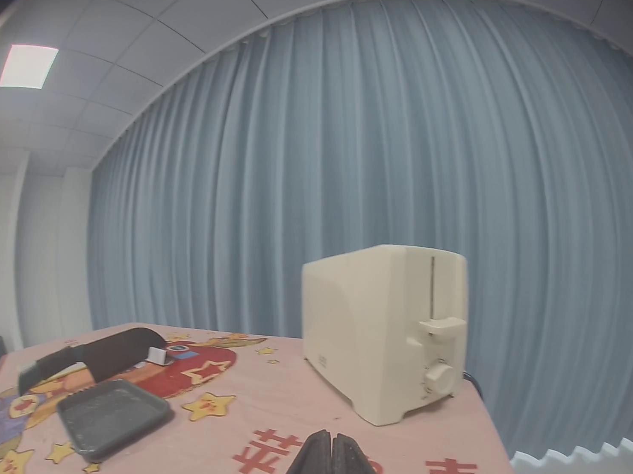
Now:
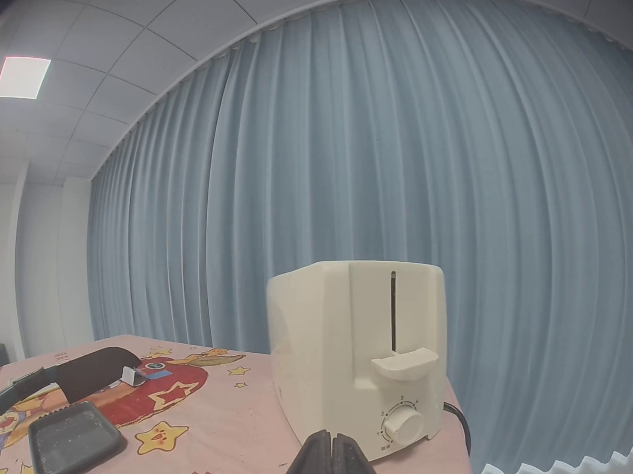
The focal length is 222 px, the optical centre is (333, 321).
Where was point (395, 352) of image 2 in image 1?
[433, 319]
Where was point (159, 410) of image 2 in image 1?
[199, 384]
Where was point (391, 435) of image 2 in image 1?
[431, 385]
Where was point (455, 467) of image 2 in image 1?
[477, 415]
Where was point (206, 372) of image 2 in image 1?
[234, 352]
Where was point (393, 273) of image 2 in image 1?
[432, 258]
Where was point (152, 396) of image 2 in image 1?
[186, 373]
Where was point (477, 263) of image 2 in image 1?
[479, 260]
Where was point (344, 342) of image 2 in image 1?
[402, 307]
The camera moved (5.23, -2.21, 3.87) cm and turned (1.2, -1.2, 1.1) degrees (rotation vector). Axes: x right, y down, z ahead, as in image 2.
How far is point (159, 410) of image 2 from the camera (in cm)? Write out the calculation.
Same point in image 1: (199, 384)
Lens distortion: too large to triangulate
Depth by eye ≈ 23.6 cm
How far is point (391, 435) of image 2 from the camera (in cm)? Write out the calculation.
Same point in image 1: (431, 385)
Lens distortion: too large to triangulate
Depth by eye ≈ 14.7 cm
